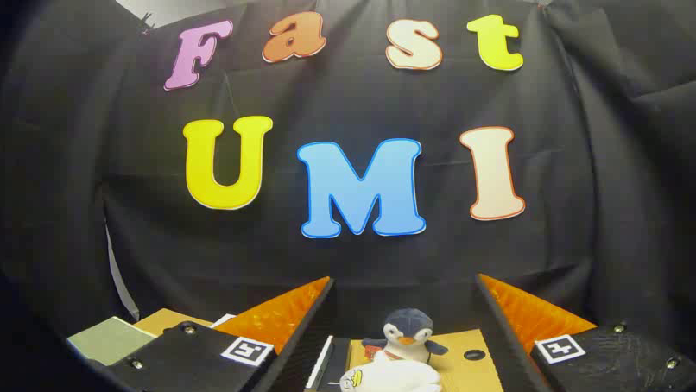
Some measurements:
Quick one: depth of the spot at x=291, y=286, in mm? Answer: Approximately 789 mm.
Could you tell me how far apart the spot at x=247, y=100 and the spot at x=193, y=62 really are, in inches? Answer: It comes to 15.3 in.
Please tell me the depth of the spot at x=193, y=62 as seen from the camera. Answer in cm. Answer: It's about 87.8 cm away.
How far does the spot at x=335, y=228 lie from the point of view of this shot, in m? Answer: I'd estimate 0.775 m.
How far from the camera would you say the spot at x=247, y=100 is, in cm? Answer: 83.3 cm.
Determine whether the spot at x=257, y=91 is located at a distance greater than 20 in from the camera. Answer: yes
